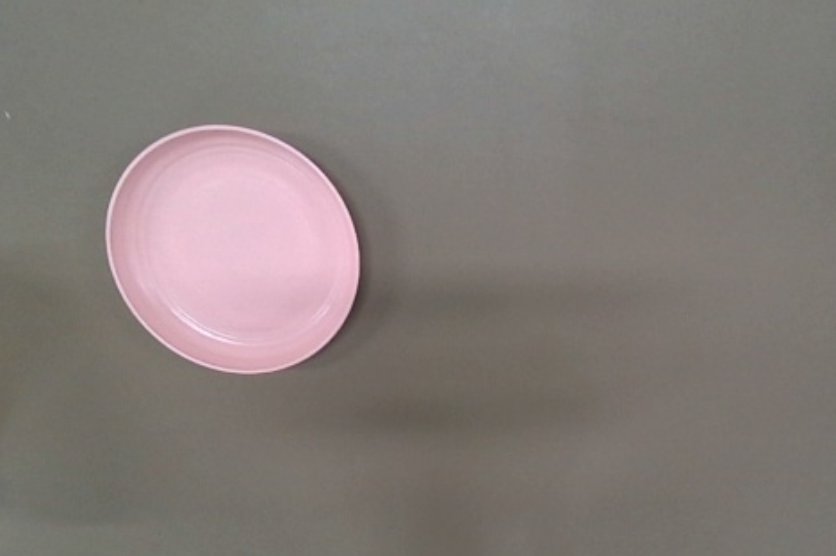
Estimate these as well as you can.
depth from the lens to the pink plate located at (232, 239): 56.2 centimeters
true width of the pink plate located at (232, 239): 19.8 centimeters
